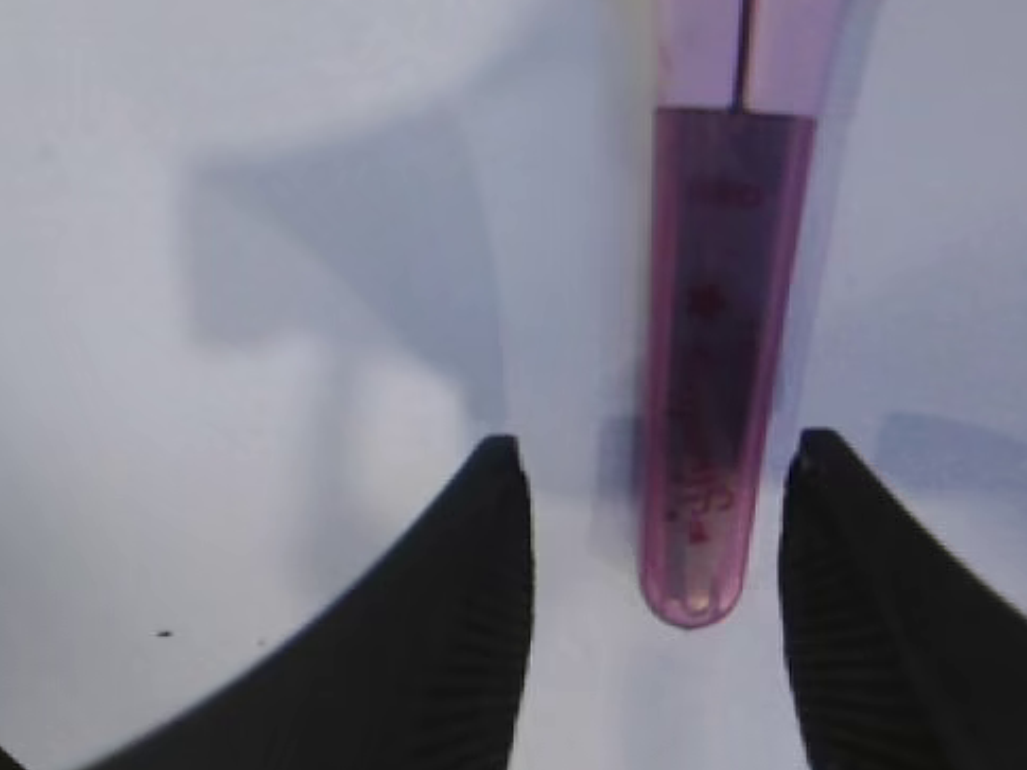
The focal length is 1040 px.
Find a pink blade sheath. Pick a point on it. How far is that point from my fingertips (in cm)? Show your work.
Where the fingertips would meet: at (652, 462), depth ≈ 12.1 cm
Pink blade sheath: at (730, 168), depth ≈ 11.8 cm
Ahead = object depth - fingertip depth = 11.8 - 12.1 = -0.3 cm
Right of the fingertips ≈ 0.9 cm
Down from the fingertips ≈ -3.4 cm
Distance = sqrt(ahead^2 + right^2 + down^2) = sqrt((-0.3)^2 + 0.9^2 + (-3.4)^2) = 3.5 cm
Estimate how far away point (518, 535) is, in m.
0.105
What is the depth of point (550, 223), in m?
0.129
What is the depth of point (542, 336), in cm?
13.4
